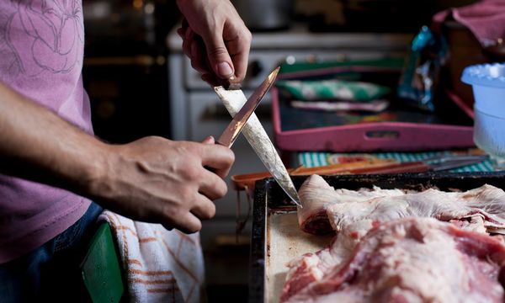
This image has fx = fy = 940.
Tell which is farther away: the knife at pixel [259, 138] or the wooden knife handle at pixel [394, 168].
wooden knife handle
